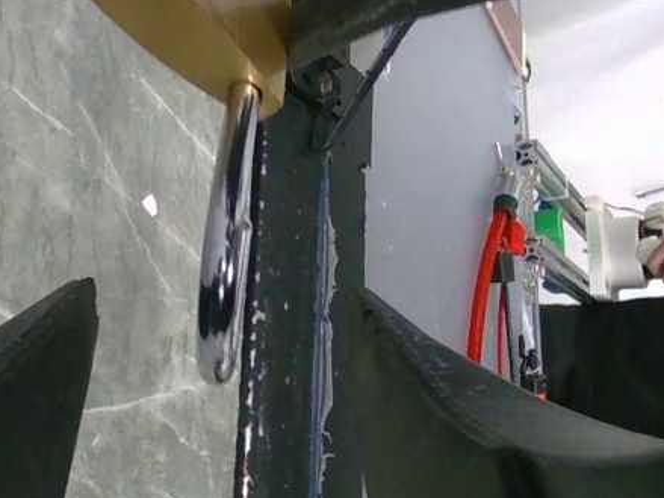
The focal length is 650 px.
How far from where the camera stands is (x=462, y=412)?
0.081 metres

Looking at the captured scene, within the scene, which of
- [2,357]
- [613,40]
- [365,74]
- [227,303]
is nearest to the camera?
[2,357]

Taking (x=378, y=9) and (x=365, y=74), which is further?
(x=365, y=74)

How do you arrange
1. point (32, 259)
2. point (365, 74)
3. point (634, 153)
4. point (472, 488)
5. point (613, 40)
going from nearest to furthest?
point (472, 488)
point (32, 259)
point (365, 74)
point (613, 40)
point (634, 153)

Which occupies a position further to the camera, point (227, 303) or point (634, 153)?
point (634, 153)

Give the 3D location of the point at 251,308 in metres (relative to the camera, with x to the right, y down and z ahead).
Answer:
(-0.043, 0.031, 0.348)

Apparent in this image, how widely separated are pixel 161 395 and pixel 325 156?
0.651 ft

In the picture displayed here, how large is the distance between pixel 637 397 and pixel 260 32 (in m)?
0.958

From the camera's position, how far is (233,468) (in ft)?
1.067

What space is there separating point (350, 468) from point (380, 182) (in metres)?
0.201

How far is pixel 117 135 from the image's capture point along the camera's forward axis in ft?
0.904

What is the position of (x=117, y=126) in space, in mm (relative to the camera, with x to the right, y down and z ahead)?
(-94, -54, 276)

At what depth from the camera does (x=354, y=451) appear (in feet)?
1.365

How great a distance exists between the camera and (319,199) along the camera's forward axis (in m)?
0.414

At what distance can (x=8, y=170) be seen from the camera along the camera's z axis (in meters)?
0.228

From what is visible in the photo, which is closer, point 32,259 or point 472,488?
point 472,488

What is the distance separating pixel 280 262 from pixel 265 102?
22.3cm

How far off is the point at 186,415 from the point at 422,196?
12.46 inches

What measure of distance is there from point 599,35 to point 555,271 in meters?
0.872

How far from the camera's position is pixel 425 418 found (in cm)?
8.3

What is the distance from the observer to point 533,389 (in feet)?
2.359

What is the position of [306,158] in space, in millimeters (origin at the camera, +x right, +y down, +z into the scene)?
(-17, -56, 405)

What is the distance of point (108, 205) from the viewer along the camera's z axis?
0.880ft
